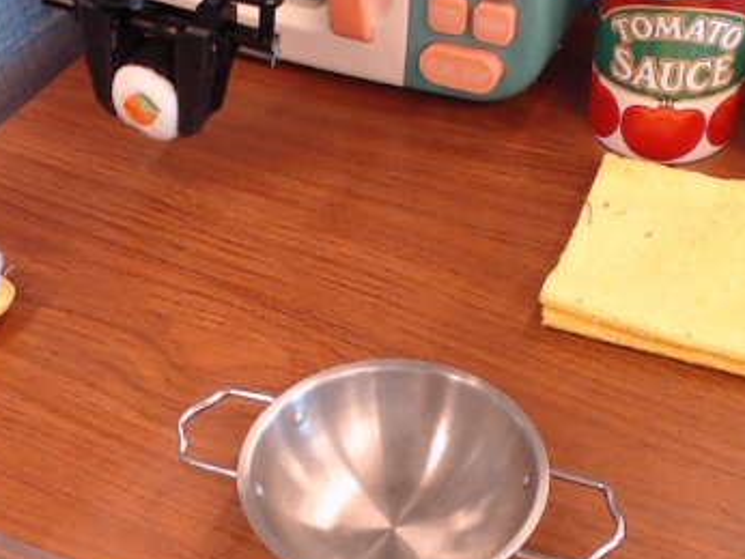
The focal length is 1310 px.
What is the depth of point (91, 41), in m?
0.524
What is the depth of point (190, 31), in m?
0.509
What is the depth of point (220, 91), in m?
0.548
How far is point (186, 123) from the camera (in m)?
0.537
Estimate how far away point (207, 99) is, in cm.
52.6
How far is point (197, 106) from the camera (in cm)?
52.8
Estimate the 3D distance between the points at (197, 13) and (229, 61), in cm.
2.2
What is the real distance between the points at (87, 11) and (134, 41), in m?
0.034
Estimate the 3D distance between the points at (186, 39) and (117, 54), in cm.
4.2
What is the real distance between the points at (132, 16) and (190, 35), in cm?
3.2
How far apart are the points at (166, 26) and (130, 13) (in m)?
0.016
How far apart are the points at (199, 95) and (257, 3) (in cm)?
4.8
